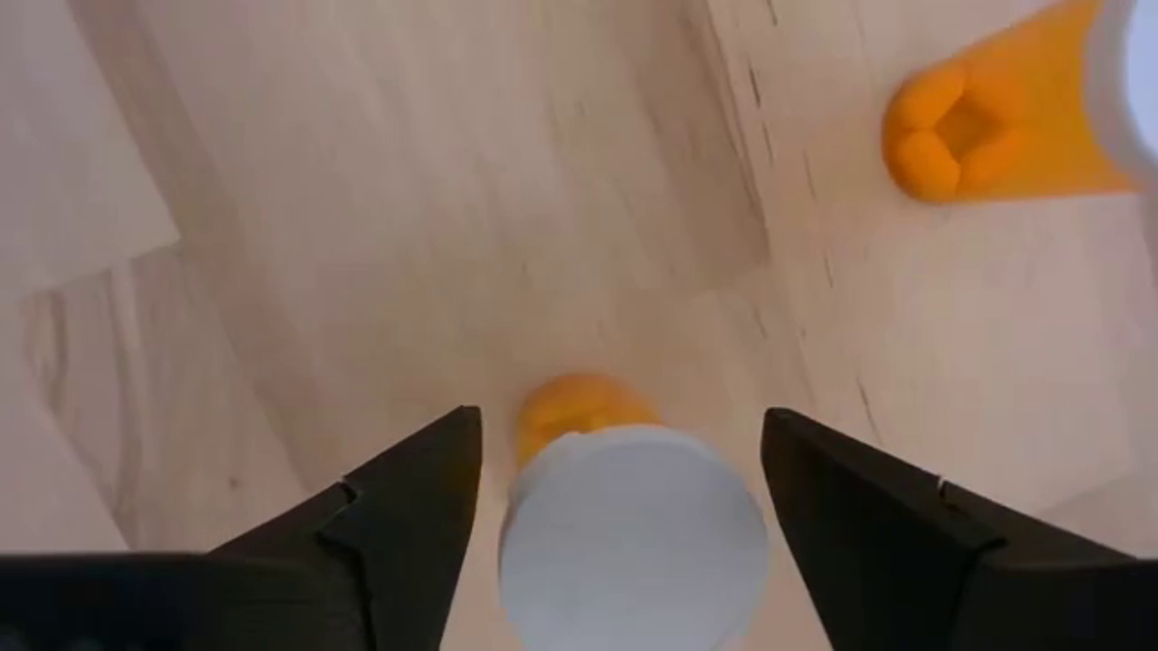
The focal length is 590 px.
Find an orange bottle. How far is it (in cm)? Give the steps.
Pixel: (628, 521)
Edges: (509, 511), (762, 511)
Apparent span = 762 − 509 = 253 px
Physical span ≈ 4.1 cm
Distance = focal length × physical span / apparent span = 590 × 4.1 / 253 = 9.6 cm
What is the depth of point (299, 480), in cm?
15.1
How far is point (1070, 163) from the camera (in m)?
0.11
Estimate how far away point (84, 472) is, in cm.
14.4
